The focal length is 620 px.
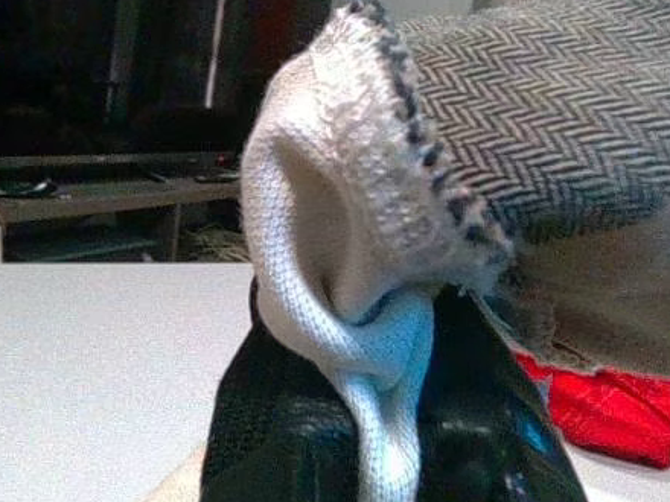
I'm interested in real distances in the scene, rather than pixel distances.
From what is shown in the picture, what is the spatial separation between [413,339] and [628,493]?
466 mm

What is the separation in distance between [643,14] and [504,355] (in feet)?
0.12

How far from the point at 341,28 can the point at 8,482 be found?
0.41 m

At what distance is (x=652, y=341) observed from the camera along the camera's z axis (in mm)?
66

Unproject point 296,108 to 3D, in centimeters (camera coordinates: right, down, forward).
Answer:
(-0.4, -1.3, 5.8)

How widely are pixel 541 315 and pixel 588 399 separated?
0.50 m

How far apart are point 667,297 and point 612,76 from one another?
0.02m

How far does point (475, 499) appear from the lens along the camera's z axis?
0.06m

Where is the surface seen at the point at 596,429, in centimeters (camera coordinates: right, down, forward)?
(20.1, 13.7, 49.6)

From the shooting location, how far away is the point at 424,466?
0.06 m

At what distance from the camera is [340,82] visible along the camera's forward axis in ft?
0.19

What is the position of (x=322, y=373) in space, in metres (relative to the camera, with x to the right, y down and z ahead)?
(-0.001, 0.012, 0.062)

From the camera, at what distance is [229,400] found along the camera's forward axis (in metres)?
0.07

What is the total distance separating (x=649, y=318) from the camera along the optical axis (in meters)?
0.06

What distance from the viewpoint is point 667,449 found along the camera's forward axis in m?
0.48

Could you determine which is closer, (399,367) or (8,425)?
(399,367)

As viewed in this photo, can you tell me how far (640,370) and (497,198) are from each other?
0.03 meters

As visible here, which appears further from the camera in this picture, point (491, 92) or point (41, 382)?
point (41, 382)

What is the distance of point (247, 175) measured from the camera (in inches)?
2.40

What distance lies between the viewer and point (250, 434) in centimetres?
6.1
